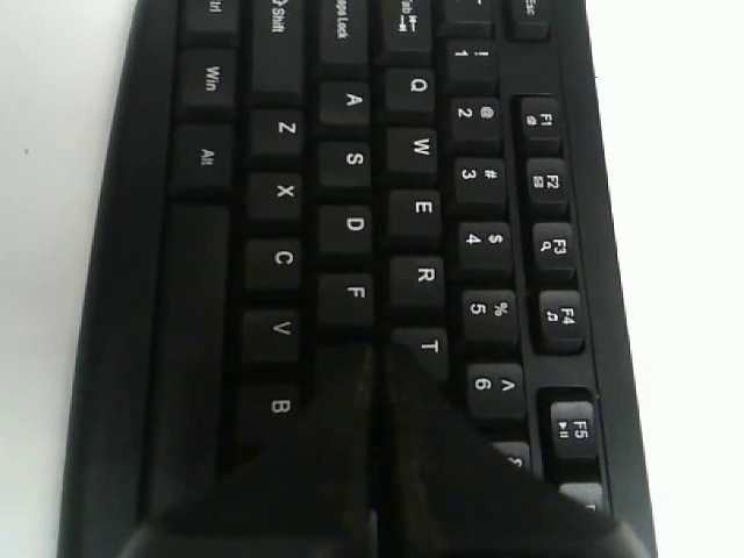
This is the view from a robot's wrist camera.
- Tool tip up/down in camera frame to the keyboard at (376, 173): up
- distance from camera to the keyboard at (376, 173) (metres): 0.158
